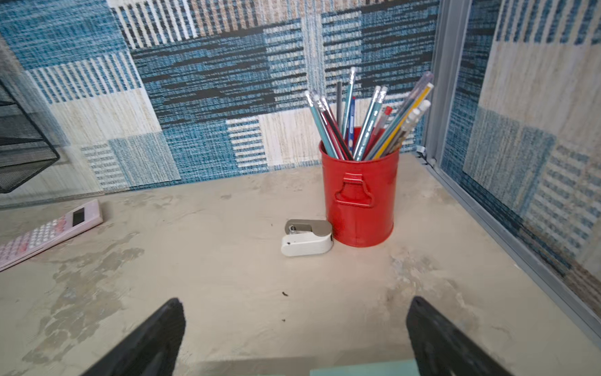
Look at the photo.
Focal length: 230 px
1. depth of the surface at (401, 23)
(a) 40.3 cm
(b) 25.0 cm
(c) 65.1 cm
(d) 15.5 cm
a
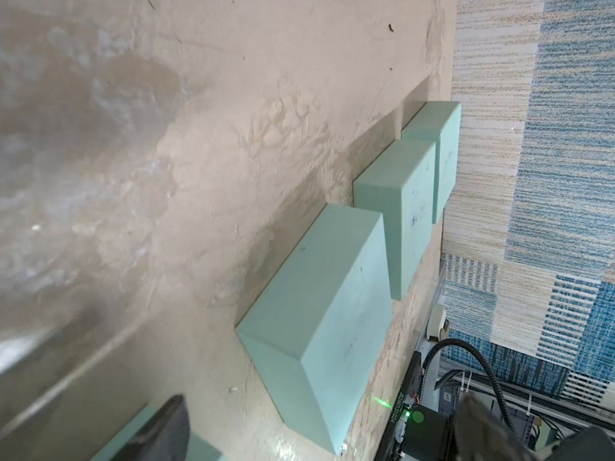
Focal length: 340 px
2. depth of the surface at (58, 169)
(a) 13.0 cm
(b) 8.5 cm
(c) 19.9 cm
b
